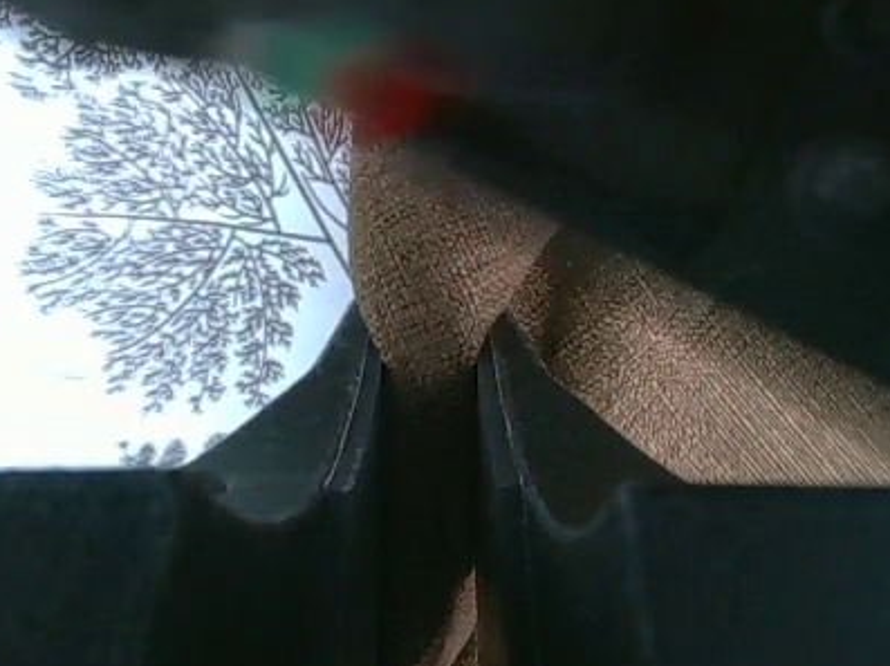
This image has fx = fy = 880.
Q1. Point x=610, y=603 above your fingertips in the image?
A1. No

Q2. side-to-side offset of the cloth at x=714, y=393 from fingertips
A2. Right by 1.9 in

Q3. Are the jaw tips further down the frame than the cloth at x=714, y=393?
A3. No

